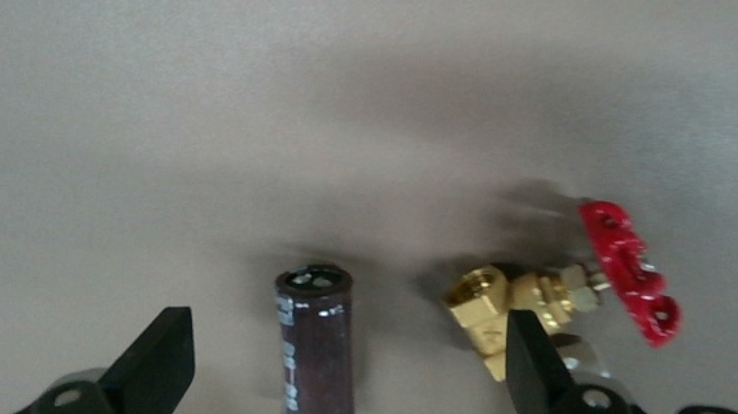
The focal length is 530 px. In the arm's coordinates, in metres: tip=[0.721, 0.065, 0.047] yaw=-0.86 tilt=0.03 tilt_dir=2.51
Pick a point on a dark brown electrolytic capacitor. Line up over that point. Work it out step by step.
Dark brown electrolytic capacitor: pixel (313, 295)
Going straight down, the gripper lands at: (361, 280)
Offset right in the image ~ -0.015 m
Offset up in the image ~ 0.005 m, ignoring height (the point only appears below the landing spot because of the viewpoint)
Image right, in the arm's axes = (cos(yaw), sin(yaw)) = (cos(-0.86), sin(-0.86)) = (0.652, -0.758)
Image up, in the arm's axes = (-sin(yaw), cos(yaw)) = (0.758, 0.652)
Move = offset right * image right + offset up * image up = -0.015 * (0.652, -0.758) + 0.005 * (0.758, 0.652) = (-0.006, 0.015) m
Target = tip + move = (0.721, 0.065) + (-0.006, 0.015) = (0.715, 0.080) m
Distance to move = sqrt((-0.006)**2 + 0.015**2) = 0.016 m
Lined up to begin with (within 0.02 m)? 0.016 < 0.02, so yes
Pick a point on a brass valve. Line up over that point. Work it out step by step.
Brass valve: pixel (480, 302)
Going straight down, the gripper lands at: (361, 280)
Offset right in the image ~ 0.045 m
Offset up in the image ~ 0.000 m
Image right, in the arm's axes = (cos(yaw), sin(yaw)) = (cos(-0.86), sin(-0.86)) = (0.652, -0.758)
Image up, in the arm's axes = (-sin(yaw), cos(yaw)) = (0.758, 0.652)
Move = offset right * image right + offset up * image up = 0.045 * (0.652, -0.758) + 0.000 * (0.758, 0.652) = (0.029, -0.034) m
Target = tip + move = (0.721, 0.065) + (0.029, -0.034) = (0.750, 0.031) m
Distance to move = sqrt(0.029**2 + (-0.034)**2) = 0.045 m
Lined up to begin with (within 0.02 m)? 0.045 >= 0.02, so no
